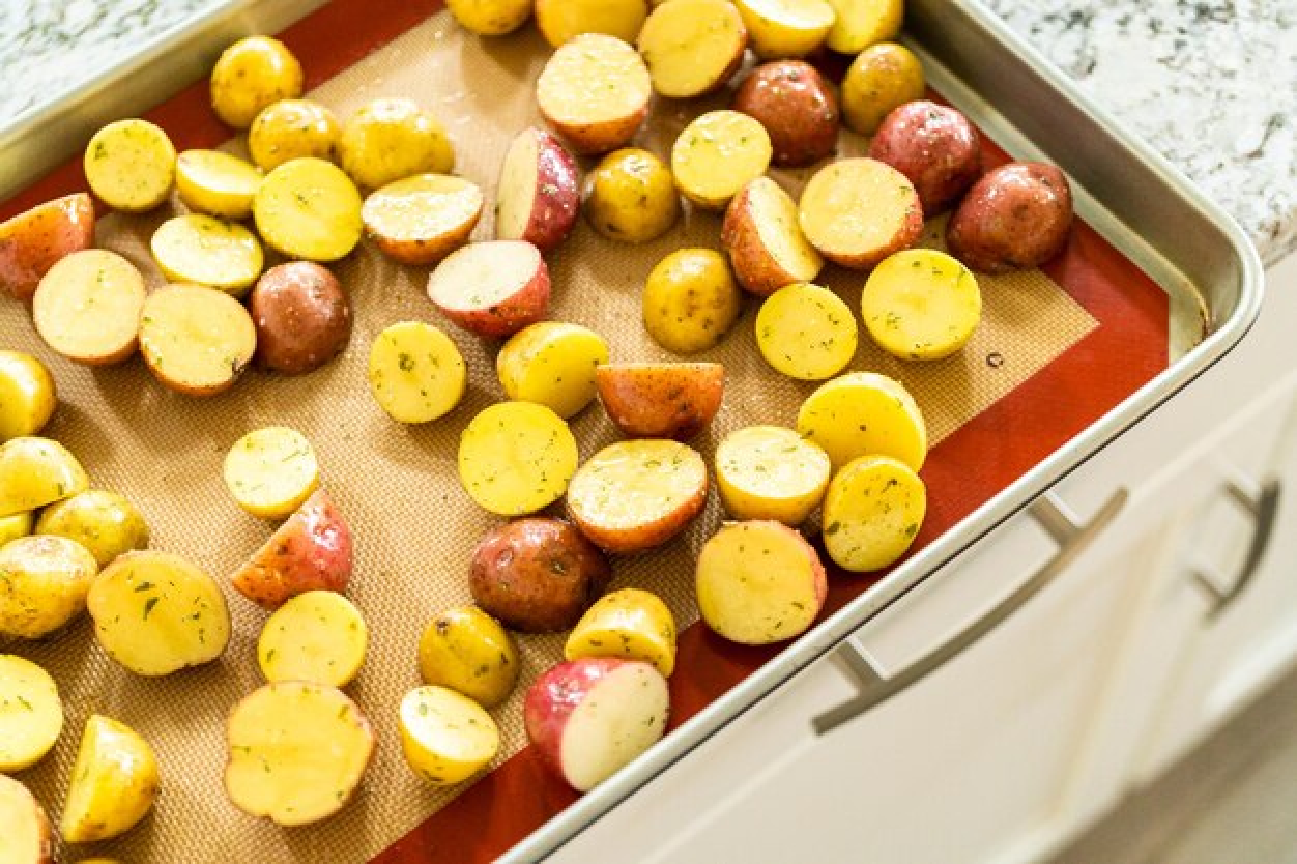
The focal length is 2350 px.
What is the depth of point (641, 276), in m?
0.871
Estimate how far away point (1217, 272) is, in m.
0.838
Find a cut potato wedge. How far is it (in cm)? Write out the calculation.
Position in the image: (295, 753)
Endpoints: (231, 796), (359, 709)
Size in the image = sqrt((359 - 231)**2 + (796 - 709)**2) = 155 px
True size ~ 5.0 cm
Distance = focal length * true size / size in the image = 2350 * 5.0 / 155 = 75.8 cm
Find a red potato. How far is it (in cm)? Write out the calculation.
Position in the image: (595, 715)
Endpoints: (533, 744), (666, 686)
Size in the image = sqrt((666 - 533)**2 + (744 - 686)**2) = 145 px
True size ~ 4.7 cm
Distance = focal length * true size / size in the image = 2350 * 4.7 / 145 = 76.2 cm
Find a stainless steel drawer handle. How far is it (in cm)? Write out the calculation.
Position in the image: (981, 626)
Endpoints: (815, 730), (1126, 494)
Size in the image = sqrt((1126 - 815)**2 + (730 - 494)**2) = 390 px
True size ~ 14.1 cm
Distance = focal length * true size / size in the image = 2350 * 14.1 / 390 = 85.0 cm
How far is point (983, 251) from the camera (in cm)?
85.1
